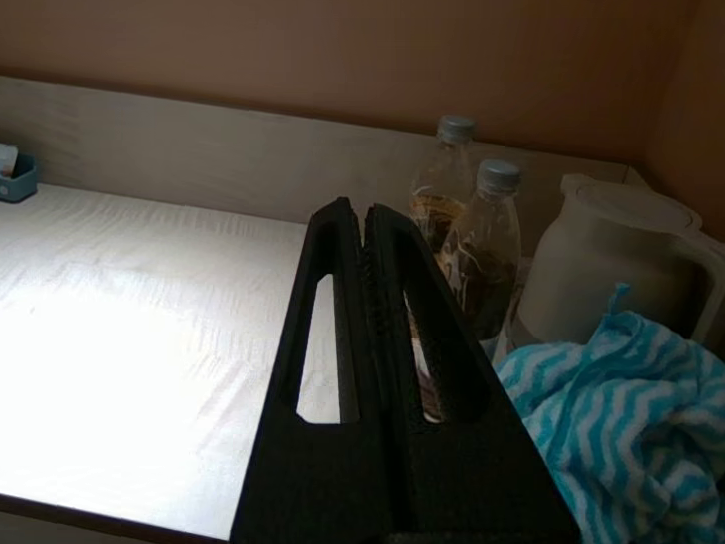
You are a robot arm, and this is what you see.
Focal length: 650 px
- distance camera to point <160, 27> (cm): 81.7
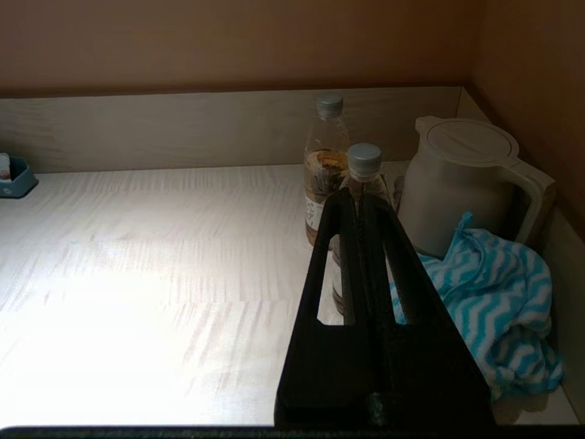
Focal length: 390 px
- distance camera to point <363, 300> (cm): 9.0
